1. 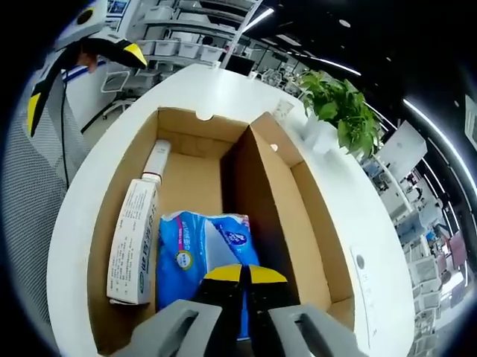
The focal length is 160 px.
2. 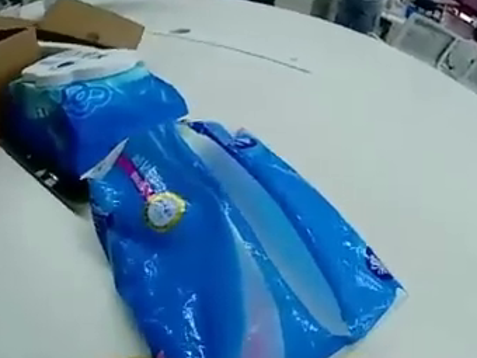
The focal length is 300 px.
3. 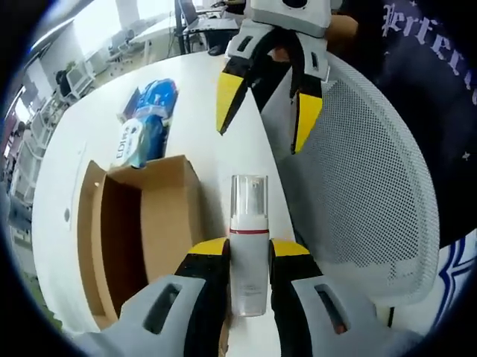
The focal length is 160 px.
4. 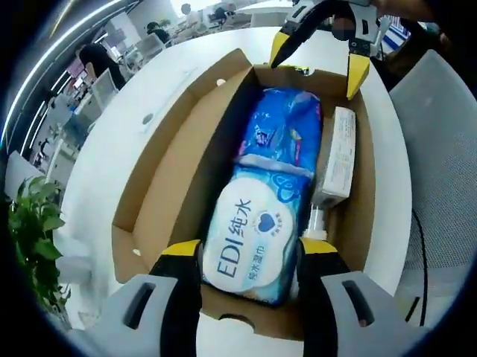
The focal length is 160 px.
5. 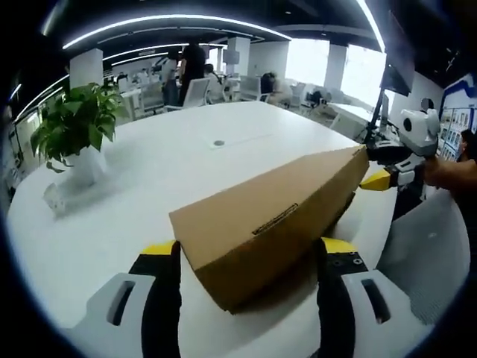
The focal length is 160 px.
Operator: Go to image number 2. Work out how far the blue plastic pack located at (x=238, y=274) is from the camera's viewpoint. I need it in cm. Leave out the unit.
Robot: 8.9
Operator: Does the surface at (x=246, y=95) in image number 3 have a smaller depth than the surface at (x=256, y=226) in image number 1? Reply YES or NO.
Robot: NO
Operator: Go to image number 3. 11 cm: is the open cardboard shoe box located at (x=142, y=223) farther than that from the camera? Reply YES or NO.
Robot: YES
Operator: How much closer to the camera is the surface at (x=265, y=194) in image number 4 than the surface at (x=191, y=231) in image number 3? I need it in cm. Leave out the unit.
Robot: 2.4
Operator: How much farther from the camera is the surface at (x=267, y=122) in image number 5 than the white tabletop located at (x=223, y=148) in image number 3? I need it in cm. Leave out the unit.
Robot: 47.7
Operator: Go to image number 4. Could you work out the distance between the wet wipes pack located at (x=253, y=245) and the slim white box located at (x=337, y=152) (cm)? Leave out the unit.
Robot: 12.0
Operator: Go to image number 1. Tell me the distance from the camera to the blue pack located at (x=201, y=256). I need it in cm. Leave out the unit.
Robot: 12.2
